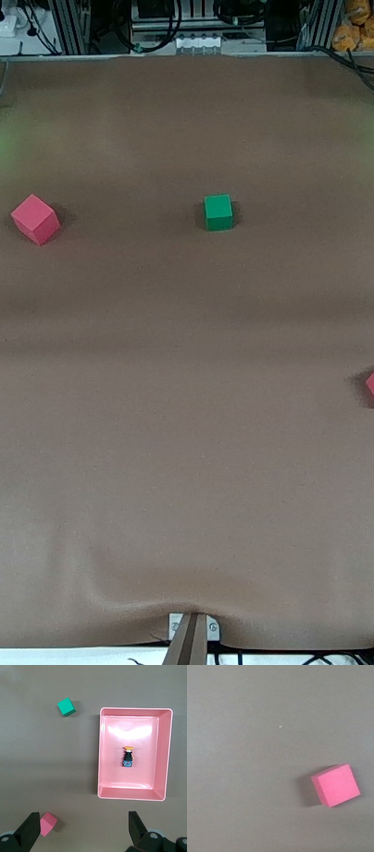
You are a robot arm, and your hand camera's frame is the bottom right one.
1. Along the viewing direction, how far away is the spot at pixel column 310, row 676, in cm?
65.8 cm.
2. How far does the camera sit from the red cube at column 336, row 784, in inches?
23.6 in.
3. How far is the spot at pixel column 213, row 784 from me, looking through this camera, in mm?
634 mm.
